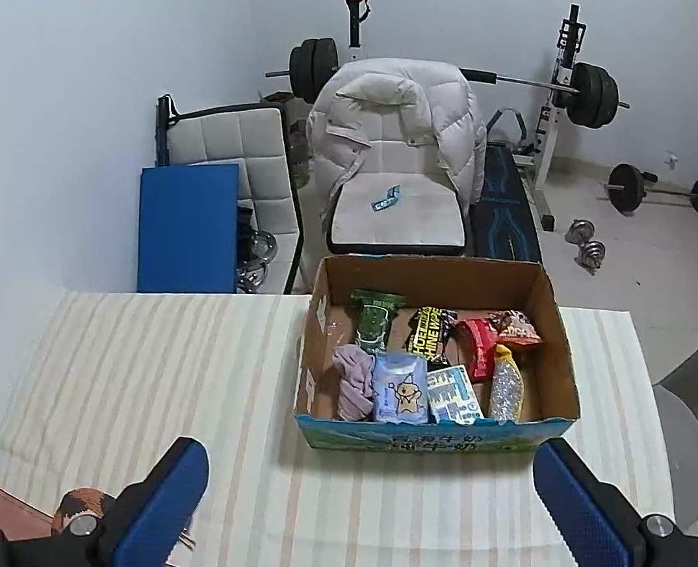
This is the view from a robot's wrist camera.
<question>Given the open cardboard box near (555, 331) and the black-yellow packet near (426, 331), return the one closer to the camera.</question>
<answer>the open cardboard box</answer>
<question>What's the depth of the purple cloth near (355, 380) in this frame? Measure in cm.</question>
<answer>about 49.3 cm</answer>
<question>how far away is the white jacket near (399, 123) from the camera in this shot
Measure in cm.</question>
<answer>about 123.4 cm</answer>
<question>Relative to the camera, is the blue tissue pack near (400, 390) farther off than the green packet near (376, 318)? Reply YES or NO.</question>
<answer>NO</answer>
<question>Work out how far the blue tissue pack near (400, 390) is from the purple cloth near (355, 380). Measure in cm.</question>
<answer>about 5.9 cm</answer>
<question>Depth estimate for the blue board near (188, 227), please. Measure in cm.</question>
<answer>about 99.3 cm</answer>
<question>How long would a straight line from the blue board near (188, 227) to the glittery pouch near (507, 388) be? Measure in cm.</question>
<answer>about 86.5 cm</answer>
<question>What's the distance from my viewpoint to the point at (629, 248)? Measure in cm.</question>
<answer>about 162.5 cm</answer>
